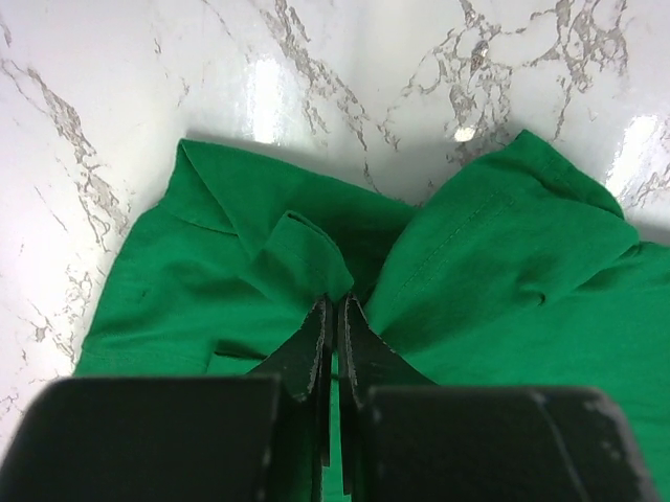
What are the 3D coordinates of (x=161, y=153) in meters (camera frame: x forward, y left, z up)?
(0.162, 0.071, 0.040)

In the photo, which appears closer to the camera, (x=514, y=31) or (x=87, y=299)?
(x=514, y=31)

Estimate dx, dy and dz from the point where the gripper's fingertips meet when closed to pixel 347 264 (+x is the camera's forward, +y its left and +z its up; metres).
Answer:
(0.023, -0.004, 0.014)

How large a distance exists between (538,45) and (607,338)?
136mm

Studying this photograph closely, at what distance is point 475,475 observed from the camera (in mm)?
29

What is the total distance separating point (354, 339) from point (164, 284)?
119 mm

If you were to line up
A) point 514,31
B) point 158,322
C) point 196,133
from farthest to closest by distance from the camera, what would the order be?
point 158,322
point 196,133
point 514,31

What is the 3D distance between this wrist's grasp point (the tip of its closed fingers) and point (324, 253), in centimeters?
1.9

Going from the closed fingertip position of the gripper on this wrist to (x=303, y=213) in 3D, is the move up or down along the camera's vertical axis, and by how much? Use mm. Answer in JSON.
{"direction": "up", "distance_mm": 34}

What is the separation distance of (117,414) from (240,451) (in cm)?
1.0

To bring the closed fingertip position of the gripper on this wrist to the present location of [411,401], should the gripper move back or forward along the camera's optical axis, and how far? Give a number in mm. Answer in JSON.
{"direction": "back", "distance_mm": 117}

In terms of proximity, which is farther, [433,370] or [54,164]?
[433,370]

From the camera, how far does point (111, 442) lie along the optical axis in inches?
1.21

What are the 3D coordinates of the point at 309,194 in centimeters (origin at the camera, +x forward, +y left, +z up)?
(16.2, 1.2, 2.3)

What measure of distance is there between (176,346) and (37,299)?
7.3cm

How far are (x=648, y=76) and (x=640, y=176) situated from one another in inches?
1.48

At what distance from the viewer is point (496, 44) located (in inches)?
5.49

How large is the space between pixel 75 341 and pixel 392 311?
169mm

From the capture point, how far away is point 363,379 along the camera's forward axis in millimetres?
76

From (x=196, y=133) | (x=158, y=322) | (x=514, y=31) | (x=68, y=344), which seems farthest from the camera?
(x=68, y=344)

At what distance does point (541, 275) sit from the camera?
0.163 meters

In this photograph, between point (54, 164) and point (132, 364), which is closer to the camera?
point (54, 164)

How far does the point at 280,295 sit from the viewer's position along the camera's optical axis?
0.166 metres

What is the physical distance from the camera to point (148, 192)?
0.561 ft

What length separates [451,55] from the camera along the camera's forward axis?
14.2 cm

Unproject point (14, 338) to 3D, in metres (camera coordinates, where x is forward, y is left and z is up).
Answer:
(0.215, 0.173, -0.045)

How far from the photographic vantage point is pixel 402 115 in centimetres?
15.3
